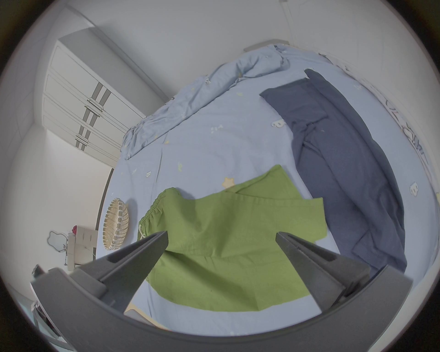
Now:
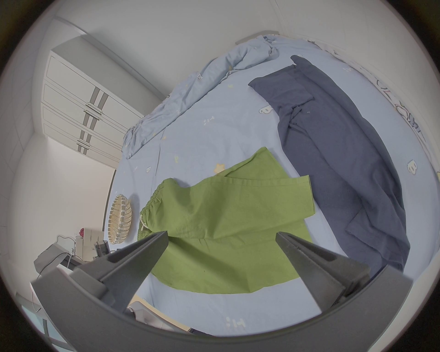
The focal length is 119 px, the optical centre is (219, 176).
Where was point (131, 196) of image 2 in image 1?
[129, 201]
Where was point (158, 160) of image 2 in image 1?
[160, 165]
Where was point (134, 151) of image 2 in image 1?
[134, 152]
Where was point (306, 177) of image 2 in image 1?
[320, 199]
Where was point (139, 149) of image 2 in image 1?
[139, 151]
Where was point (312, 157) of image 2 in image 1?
[325, 178]
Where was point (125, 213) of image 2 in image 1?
[122, 220]
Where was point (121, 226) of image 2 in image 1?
[117, 233]
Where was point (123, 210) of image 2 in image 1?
[120, 216]
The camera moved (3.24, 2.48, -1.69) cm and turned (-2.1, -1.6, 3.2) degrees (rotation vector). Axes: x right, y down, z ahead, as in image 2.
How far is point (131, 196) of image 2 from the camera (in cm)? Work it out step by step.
In image 1: (129, 201)
Lens distortion: too large to triangulate
Depth by eye ≈ 58.1 cm
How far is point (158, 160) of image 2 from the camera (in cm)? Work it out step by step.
In image 1: (160, 165)
Lens distortion: small
With the camera's turn undone = (160, 165) rotated by (2.1, 1.6, -3.2) degrees = (163, 164)
Disparity in x = 163 − 158 = 5 px, too small to triangulate
Depth by eye ≈ 54.1 cm
